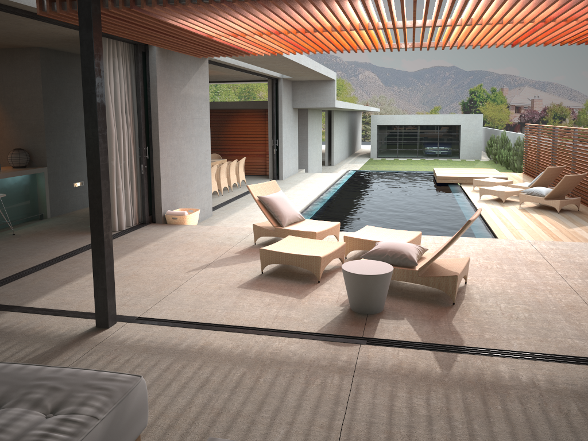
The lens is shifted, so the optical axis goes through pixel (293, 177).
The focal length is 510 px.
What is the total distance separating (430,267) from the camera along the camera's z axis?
207 inches

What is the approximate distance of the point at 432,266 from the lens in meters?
5.29

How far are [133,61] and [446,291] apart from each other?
19.9ft

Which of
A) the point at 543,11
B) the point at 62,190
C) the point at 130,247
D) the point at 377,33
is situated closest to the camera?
the point at 543,11

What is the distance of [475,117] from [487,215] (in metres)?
22.3

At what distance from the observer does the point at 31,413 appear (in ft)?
7.76

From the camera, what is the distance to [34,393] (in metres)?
2.52

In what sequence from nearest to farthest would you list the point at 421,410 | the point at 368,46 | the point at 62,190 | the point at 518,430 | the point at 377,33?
the point at 518,430
the point at 421,410
the point at 377,33
the point at 368,46
the point at 62,190

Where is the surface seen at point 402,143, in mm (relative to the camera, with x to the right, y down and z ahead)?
(6922, -2178, 32449)

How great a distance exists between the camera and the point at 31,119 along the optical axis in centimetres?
882

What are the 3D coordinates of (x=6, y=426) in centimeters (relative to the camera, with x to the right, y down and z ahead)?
(-127, 110, 224)

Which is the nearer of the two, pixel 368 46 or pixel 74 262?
pixel 74 262

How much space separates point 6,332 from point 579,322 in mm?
4833

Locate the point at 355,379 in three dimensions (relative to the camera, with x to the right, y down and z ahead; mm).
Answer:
(415, 1355, 3415)

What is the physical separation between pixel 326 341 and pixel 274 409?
1.00 metres

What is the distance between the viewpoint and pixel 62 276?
5.72 metres

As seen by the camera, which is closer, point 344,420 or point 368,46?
point 344,420

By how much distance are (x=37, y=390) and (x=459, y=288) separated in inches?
159

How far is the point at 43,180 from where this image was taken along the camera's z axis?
8816 mm

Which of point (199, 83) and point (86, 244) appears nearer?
point (86, 244)

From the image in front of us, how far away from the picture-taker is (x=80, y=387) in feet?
8.41

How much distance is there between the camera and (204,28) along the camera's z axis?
5821 millimetres

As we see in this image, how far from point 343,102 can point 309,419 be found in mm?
17049
